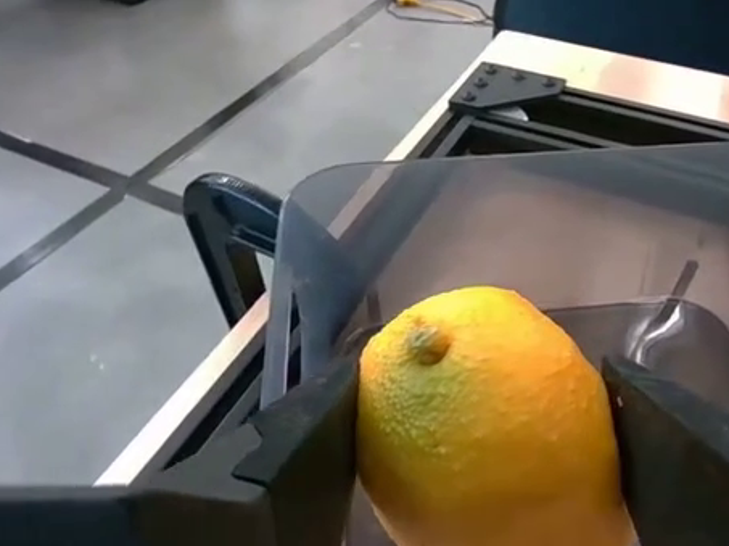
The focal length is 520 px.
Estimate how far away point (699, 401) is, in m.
0.082
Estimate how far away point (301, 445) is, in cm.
6.8
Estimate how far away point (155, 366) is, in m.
1.228
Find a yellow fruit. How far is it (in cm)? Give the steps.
Location: (486, 443)
Edge pixels: (358, 432), (612, 432)
Apparent size = 612 - 358 = 254 px
Actual size ~ 4.3 cm
Depth = focal length * actual size / apparent size = 520 * 4.3 / 254 = 8.8 cm
